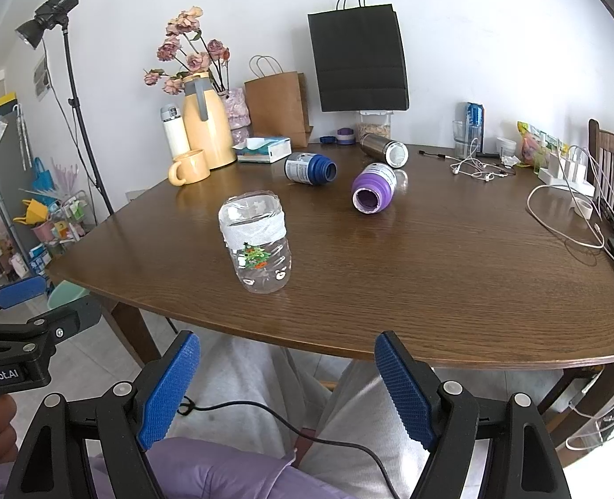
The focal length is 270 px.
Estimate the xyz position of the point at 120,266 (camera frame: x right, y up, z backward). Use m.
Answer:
(-0.303, -0.026, -0.368)

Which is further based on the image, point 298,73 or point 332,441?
point 298,73

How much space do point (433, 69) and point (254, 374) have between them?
3.008 feet

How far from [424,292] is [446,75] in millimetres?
759

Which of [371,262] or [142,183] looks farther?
[142,183]

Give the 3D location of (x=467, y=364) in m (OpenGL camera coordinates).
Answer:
(0.140, -0.096, -0.189)

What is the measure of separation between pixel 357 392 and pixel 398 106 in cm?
67.9

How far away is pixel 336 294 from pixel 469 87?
814 millimetres

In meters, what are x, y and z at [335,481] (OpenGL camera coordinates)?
(0.035, -0.244, -0.209)

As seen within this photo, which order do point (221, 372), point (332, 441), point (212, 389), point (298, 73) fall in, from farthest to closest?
1. point (298, 73)
2. point (221, 372)
3. point (212, 389)
4. point (332, 441)

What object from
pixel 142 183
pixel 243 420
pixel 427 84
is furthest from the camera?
pixel 142 183

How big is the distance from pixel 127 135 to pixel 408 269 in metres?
1.433

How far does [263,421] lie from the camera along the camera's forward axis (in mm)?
302

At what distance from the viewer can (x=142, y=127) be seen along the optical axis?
1041 millimetres

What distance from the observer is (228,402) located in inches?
12.09

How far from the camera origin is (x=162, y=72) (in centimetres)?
73.1

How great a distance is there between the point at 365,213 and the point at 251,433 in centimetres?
35.6

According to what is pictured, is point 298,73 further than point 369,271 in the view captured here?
Yes

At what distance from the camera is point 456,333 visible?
0.214 metres

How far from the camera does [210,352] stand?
16.19 inches

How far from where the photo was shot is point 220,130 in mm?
717

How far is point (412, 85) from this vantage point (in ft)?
2.273

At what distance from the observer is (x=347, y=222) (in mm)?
397
